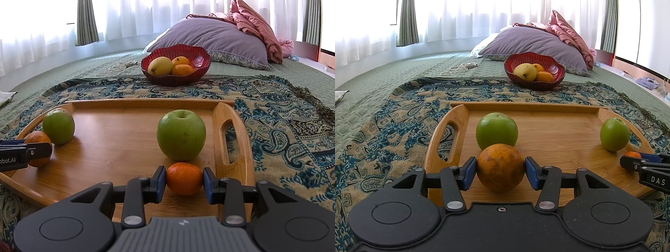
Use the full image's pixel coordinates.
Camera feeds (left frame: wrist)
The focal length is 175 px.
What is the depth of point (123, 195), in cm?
8.5
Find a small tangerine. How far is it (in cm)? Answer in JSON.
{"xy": [183, 177], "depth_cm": 12.9}
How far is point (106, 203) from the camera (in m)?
0.070
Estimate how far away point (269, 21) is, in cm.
123.8
